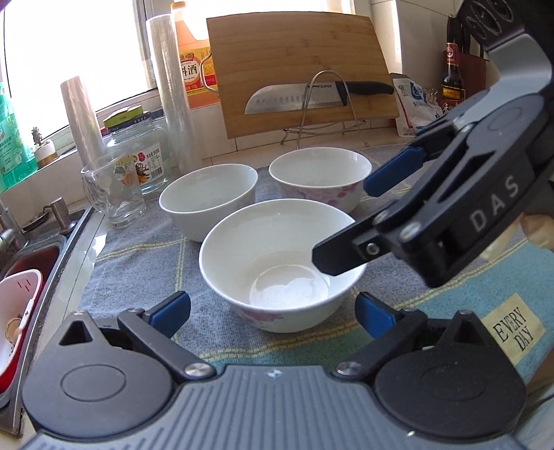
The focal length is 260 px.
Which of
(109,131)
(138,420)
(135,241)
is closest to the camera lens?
(138,420)

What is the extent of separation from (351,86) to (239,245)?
15.15 inches

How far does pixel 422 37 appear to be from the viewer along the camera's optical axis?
43.6 cm

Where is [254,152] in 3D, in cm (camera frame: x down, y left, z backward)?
(-15.4, 3.8, -48.3)

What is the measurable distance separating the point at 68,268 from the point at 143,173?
7.55 inches

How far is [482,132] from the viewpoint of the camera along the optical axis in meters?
0.067

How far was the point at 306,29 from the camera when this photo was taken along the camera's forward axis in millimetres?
379

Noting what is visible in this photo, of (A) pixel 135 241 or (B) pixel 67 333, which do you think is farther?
(A) pixel 135 241

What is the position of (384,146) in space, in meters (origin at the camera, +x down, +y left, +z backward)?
(-0.163, -0.209, -0.440)

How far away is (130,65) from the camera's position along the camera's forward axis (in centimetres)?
45.6

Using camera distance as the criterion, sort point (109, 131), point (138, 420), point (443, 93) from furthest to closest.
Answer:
1. point (443, 93)
2. point (109, 131)
3. point (138, 420)

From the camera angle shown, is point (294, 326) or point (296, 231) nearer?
point (294, 326)

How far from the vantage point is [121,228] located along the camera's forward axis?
1.033 feet

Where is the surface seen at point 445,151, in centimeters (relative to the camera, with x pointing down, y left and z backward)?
(-3.1, -6.6, -8.0)

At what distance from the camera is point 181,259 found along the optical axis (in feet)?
0.823

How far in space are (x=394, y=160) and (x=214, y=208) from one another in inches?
5.99

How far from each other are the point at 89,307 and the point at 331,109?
46.3cm

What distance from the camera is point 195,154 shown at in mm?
434

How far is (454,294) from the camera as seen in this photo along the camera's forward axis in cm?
17.2

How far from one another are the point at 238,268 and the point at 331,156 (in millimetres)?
193

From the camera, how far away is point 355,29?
1.293ft

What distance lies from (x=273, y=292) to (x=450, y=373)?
139 mm

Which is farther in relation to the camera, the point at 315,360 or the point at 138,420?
the point at 315,360
